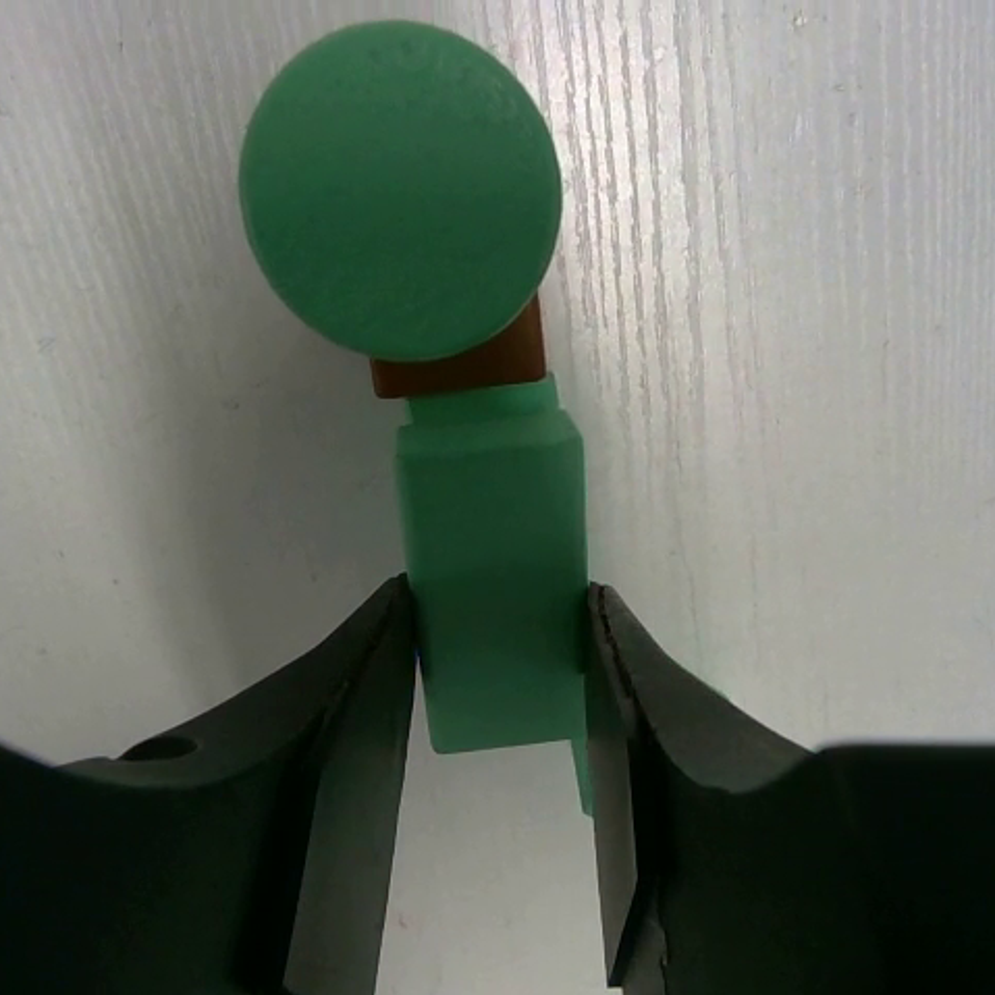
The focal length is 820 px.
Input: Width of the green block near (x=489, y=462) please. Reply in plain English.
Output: roughly 3.0 cm
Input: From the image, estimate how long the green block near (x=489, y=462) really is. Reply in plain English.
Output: I'd say 6.4 cm.
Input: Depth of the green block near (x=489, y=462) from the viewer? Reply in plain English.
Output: I'd say 12.8 cm.
